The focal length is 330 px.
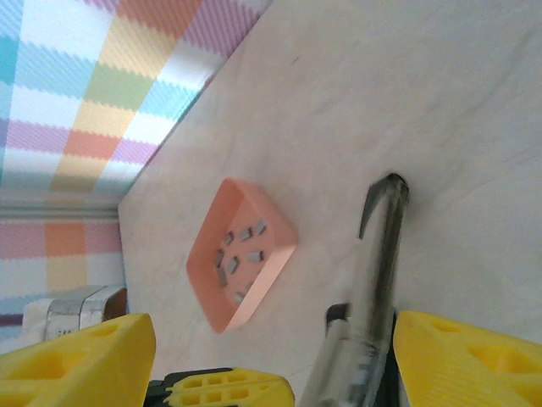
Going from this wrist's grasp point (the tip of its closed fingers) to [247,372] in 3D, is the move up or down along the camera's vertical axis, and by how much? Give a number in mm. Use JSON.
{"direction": "down", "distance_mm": 63}

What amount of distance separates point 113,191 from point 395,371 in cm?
77.0

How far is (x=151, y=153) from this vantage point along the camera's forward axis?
71.5cm

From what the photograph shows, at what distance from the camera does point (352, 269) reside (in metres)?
0.33

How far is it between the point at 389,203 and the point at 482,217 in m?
0.07

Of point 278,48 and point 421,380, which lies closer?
point 421,380

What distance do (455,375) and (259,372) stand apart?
0.15 m

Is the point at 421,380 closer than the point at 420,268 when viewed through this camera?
Yes

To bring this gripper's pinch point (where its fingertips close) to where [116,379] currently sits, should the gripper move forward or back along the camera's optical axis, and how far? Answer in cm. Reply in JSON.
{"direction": "back", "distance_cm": 2.1}

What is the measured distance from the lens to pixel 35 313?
0.478ft

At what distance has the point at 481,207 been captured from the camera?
0.813 feet

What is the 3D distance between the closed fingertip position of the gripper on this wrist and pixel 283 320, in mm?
329

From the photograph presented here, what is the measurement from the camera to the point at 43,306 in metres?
0.15

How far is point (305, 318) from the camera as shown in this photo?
1.239 feet

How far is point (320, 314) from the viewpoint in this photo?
361mm

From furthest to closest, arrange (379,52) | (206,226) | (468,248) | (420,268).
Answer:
(206,226)
(379,52)
(420,268)
(468,248)

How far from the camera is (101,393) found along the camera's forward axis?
6.6 centimetres

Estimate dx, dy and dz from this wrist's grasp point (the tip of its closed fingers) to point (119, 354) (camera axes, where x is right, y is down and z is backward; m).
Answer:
(-0.035, -0.002, 0.019)

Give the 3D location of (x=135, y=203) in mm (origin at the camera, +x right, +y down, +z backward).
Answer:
(-312, -4, -790)

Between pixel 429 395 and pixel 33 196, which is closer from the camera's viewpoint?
pixel 429 395

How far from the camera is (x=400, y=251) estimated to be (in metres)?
0.29

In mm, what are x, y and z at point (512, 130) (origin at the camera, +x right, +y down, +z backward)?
(175, -53, -235)

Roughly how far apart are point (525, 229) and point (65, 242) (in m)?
0.92

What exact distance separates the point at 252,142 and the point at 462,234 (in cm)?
28.6

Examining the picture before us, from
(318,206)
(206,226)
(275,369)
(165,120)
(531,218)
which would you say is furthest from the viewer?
(165,120)

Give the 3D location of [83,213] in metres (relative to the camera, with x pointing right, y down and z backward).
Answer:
(-0.486, 0.023, -0.875)

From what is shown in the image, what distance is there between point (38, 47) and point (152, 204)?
0.35 meters
